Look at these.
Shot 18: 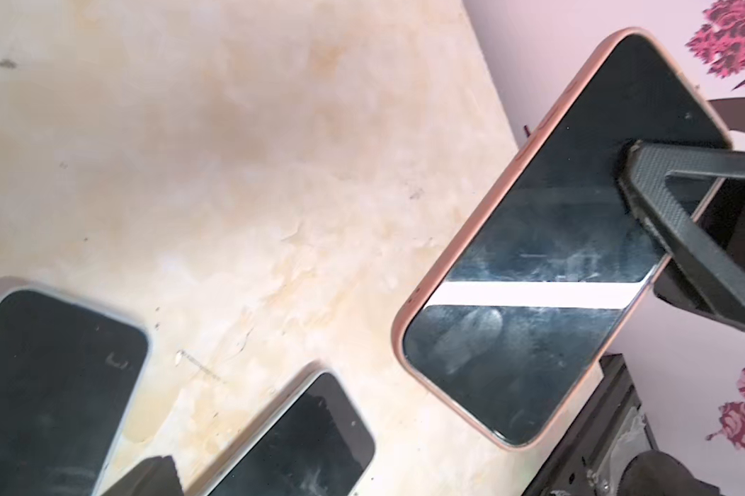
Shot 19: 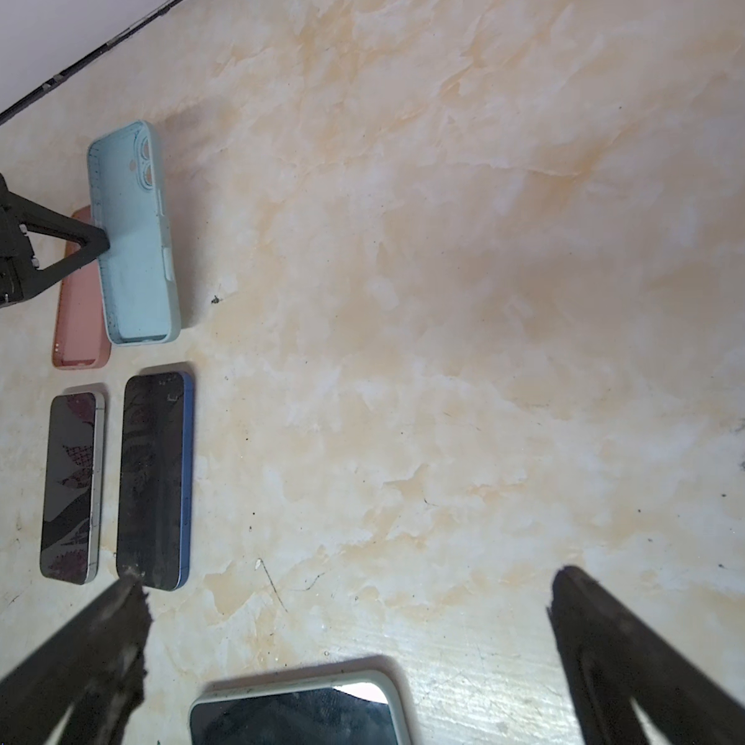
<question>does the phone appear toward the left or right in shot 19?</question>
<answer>left</answer>
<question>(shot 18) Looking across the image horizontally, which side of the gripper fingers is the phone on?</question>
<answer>right</answer>
